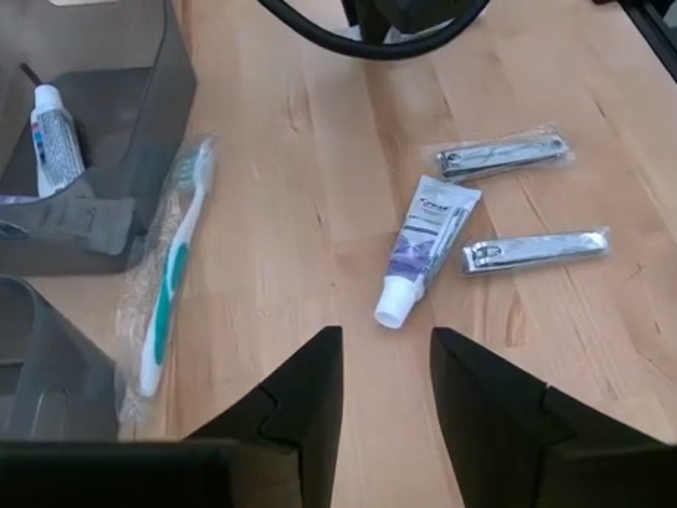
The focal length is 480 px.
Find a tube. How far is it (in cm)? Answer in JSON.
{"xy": [49, 134], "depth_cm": 30.5}
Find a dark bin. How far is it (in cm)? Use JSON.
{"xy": [152, 164], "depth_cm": 27.7}
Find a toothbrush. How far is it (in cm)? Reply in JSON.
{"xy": [172, 265], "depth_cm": 27.1}
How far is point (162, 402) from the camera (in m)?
0.24
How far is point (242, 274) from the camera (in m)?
0.27
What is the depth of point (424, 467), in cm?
21.5
